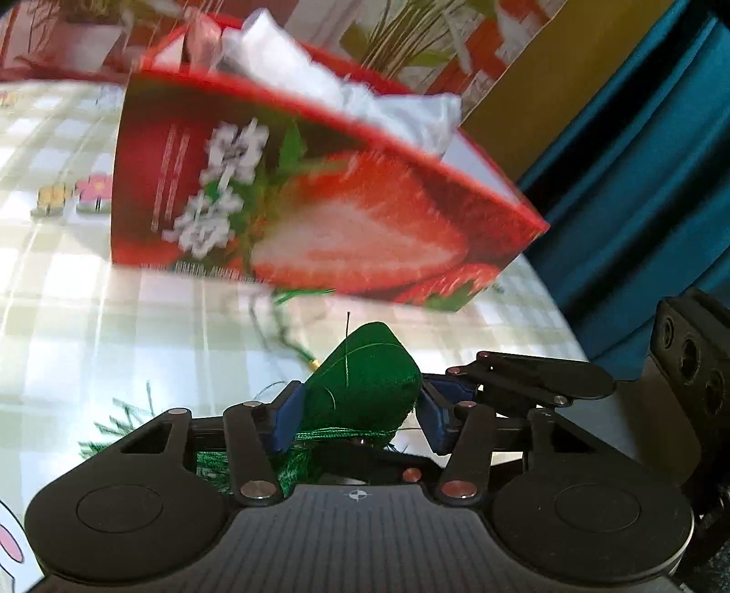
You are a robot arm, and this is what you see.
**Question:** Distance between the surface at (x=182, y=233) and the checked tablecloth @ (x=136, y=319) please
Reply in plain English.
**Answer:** Roughly 5.3 centimeters.

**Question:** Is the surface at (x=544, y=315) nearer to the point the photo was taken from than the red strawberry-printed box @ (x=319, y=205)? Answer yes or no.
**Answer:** no

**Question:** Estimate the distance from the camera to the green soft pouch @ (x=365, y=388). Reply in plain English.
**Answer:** 13.9 centimeters, roughly.

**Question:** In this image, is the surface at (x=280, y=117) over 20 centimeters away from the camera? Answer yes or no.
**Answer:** no

